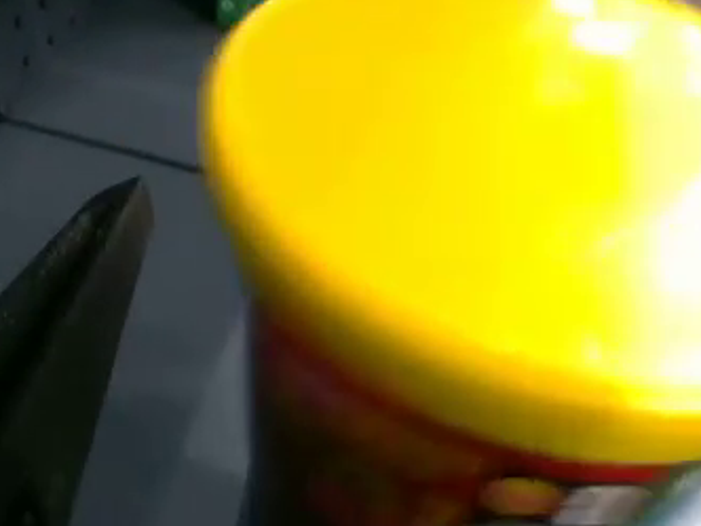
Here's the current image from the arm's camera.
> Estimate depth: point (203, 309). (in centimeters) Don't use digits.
twenty-nine centimetres
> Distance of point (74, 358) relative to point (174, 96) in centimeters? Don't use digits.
thirty-two centimetres
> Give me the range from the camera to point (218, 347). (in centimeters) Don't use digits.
twenty-seven centimetres
